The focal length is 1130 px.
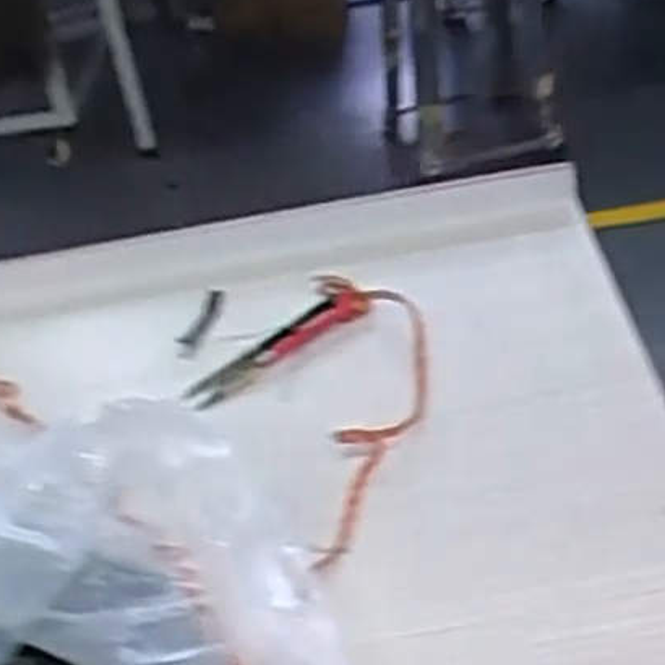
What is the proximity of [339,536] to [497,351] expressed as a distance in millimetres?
145

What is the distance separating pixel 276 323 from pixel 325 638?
0.810 feet

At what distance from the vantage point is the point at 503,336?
1.929 feet

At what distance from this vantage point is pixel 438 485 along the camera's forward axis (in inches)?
20.17

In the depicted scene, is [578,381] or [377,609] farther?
[578,381]

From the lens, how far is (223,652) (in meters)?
0.39

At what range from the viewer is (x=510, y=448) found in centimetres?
52.3

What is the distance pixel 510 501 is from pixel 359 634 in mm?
102

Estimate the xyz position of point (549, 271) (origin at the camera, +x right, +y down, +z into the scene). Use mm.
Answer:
(121, -34, 629)

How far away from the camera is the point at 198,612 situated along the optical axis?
403 millimetres

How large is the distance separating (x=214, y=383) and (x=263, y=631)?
20.8cm

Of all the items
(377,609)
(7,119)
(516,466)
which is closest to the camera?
(377,609)

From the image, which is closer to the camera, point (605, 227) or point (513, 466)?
point (513, 466)

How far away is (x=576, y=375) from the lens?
551 mm

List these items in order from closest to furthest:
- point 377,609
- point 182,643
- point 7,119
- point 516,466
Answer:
1. point 182,643
2. point 377,609
3. point 516,466
4. point 7,119

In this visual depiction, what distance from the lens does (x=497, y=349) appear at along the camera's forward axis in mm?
580

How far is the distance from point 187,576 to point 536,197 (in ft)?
1.17

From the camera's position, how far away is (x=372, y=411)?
1.883 ft

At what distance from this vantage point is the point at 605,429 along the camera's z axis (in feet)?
1.70

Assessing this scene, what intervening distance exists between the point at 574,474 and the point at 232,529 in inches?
6.15

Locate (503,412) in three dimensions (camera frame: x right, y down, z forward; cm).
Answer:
(8.3, 3.9, 54.3)

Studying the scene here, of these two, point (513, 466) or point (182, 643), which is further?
point (513, 466)

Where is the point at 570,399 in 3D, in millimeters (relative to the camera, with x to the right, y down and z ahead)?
(115, 32, 541)
